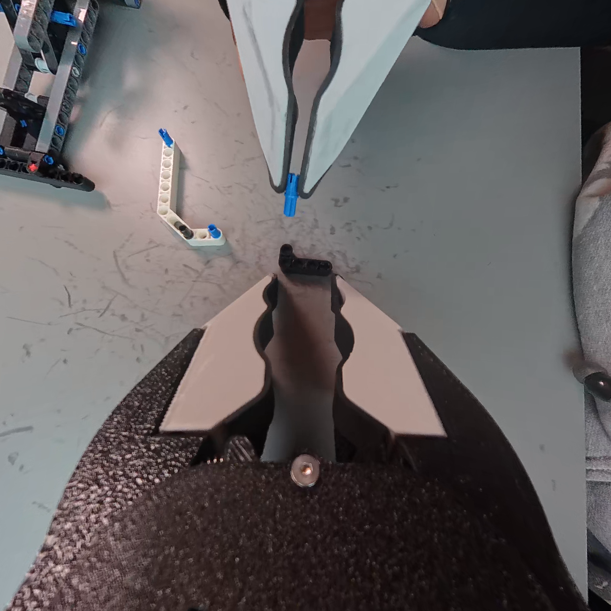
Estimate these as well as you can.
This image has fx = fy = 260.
Between the black L-beam seen at (x=304, y=263) and the blue pin seen at (x=291, y=198), the more distant from the lens is the black L-beam.
Between the point at (x=177, y=109) and the point at (x=574, y=260), the more distant from the lens is the point at (x=177, y=109).
Between the point at (x=47, y=542) and the point at (x=497, y=199), the more distant from the lens is the point at (x=497, y=199).
The Euclidean distance from the black L-beam seen at (x=304, y=263) to the blue pin seen at (x=291, y=198) measures 0.053 meters.
The point at (x=410, y=123) is at a depth of 0.177 meters.
The actual distance between the point at (x=177, y=109) and the point at (x=240, y=276) is close to 0.130 meters.
